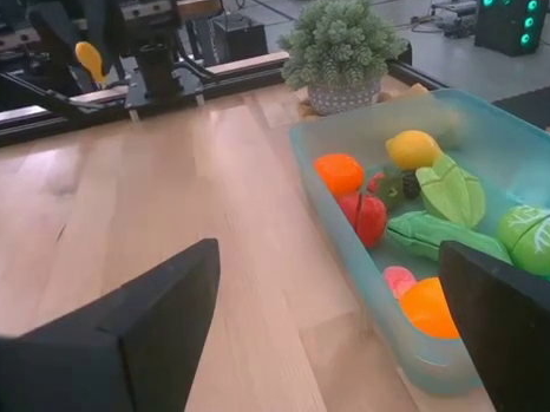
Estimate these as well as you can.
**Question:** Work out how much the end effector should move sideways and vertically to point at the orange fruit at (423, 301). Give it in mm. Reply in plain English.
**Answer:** Approximately 61 millimeters right and 77 millimeters down.

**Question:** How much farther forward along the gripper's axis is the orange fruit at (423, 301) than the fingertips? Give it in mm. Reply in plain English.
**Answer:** 87 millimeters ahead.

